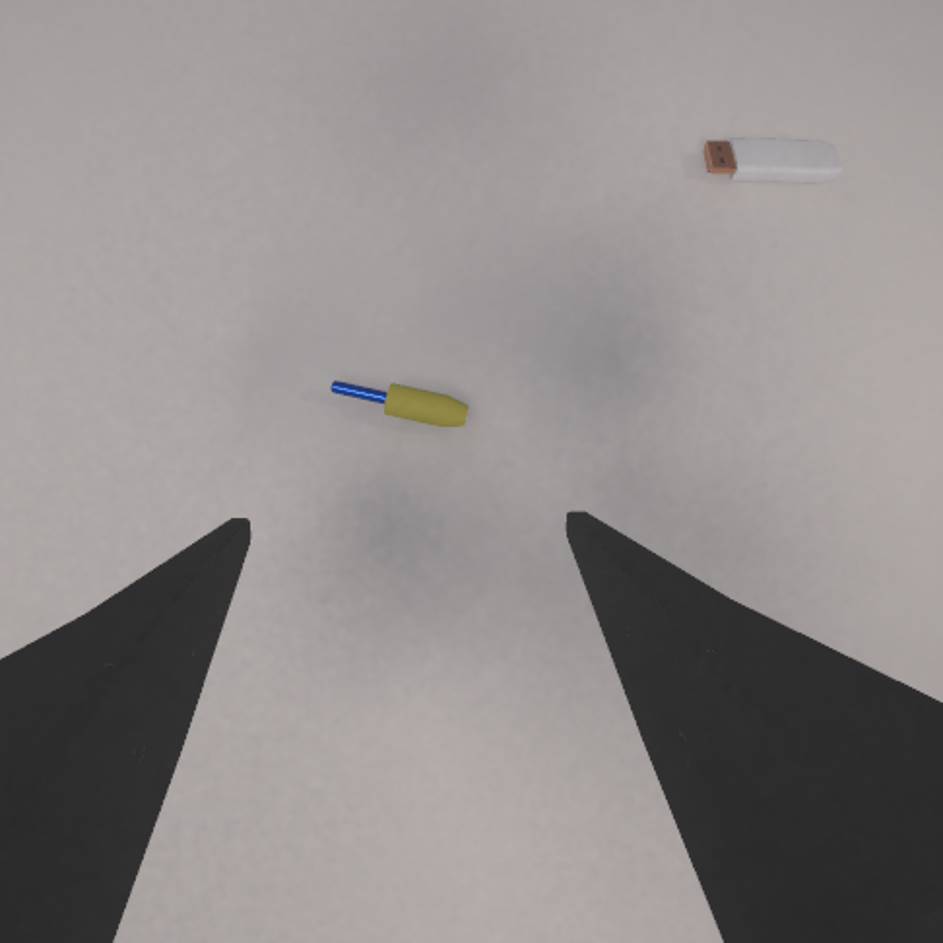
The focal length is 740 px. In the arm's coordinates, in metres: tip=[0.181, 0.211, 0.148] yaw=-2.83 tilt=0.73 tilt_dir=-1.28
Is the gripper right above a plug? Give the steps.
Plug: at (410, 404)
Spot straight below the gripper: (405, 594)
Offset right in the picture ≈ 0.002 m
Offset up in the picture ≈ 0.055 m
Picture right, in the arm's axes = (cos(yaw), sin(yaw)) = (cos(-2.83), sin(-2.83)) = (-0.952, -0.307)
Picture up, in the arm's axes = (-sin(yaw), cos(yaw)) = (0.307, -0.952)
Move = offset right × picture right + offset up × picture up = 0.002 × (-0.952, -0.307) + 0.055 × (0.307, -0.952) = (0.015, -0.053) m
New position = tip + move = (0.181, 0.211) + (0.015, -0.053) = (0.196, 0.158) m
Distance to move = √(0.015² + (-0.053)²) = 0.055 m
Lined up (within 0.02 m)? 0.055 ≥ 0.02, so no
